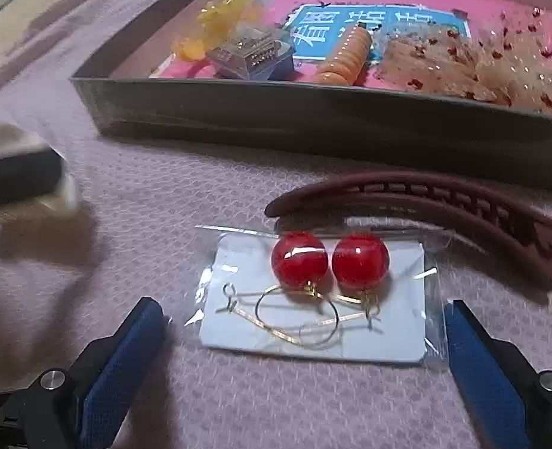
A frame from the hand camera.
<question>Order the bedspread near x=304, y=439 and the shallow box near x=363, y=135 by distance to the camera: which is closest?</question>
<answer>bedspread</answer>
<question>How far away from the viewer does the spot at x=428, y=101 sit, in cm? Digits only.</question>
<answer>10.7</answer>
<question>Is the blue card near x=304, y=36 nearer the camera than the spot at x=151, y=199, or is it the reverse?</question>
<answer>spot at x=151, y=199</answer>
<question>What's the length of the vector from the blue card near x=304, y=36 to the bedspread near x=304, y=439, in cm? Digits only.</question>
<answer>21.2</answer>
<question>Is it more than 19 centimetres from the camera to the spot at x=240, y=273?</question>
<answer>No</answer>
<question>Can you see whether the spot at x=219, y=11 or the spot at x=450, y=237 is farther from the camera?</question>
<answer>spot at x=219, y=11</answer>
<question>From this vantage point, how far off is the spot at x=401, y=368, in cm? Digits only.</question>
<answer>9.7</answer>
